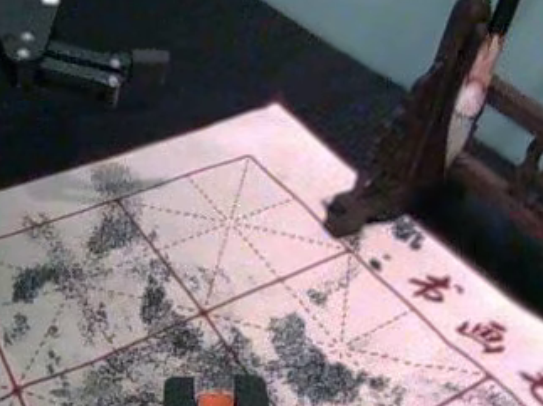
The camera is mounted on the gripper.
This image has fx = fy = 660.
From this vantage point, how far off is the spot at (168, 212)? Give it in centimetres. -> 39.2 centimetres
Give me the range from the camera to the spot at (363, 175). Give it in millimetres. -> 380 millimetres
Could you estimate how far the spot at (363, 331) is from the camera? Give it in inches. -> 13.6 inches
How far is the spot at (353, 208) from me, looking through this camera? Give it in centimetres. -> 38.5 centimetres
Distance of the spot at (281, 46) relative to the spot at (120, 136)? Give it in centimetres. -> 19.0 centimetres
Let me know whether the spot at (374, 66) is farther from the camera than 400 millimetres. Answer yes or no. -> yes
